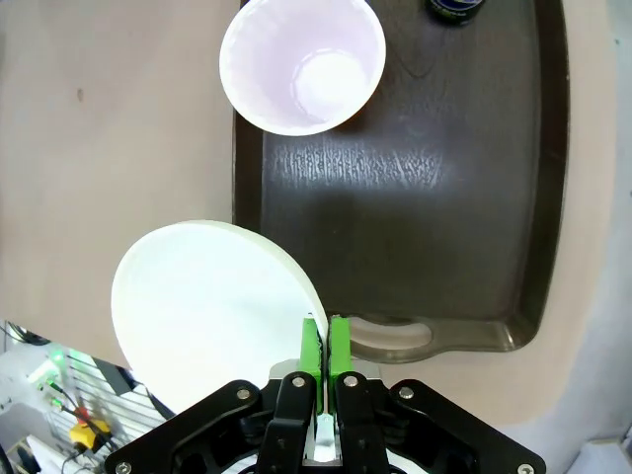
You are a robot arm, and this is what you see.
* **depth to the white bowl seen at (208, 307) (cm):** 19
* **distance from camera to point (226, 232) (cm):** 16
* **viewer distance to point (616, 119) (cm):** 25
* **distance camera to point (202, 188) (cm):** 34
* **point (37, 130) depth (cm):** 36
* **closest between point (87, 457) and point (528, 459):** point (528, 459)
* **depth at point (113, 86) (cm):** 33
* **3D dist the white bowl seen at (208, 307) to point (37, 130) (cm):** 41
